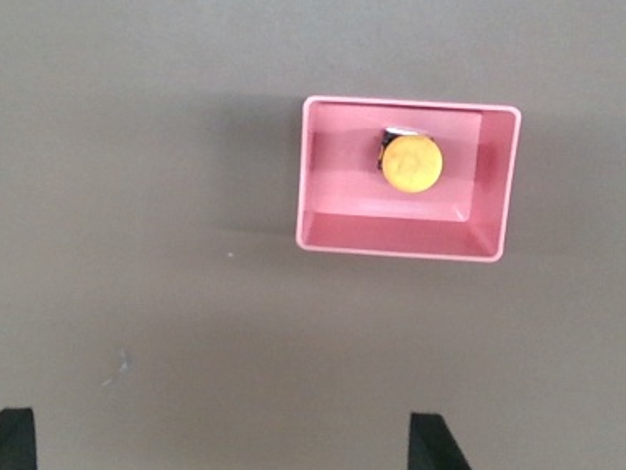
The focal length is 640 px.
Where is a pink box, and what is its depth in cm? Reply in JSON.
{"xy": [352, 212], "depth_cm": 51.1}
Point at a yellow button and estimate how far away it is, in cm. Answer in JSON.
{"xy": [409, 163], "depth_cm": 41.8}
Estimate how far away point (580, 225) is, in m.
0.502
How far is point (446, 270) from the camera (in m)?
0.519
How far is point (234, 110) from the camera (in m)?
0.503
